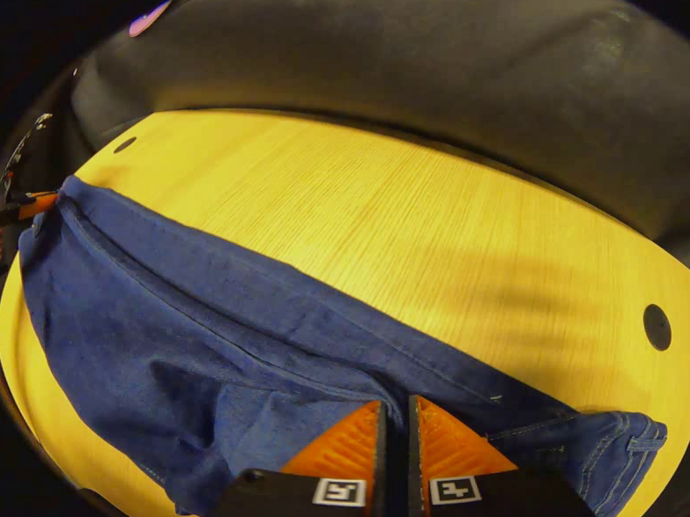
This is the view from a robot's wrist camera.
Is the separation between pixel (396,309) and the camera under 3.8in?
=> no
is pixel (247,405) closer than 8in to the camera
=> yes
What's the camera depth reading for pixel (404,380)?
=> ~5.5in
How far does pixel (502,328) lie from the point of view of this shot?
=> ~5.9in
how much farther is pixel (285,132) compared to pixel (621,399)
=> ~7.4in
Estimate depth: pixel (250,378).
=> ~6.0in
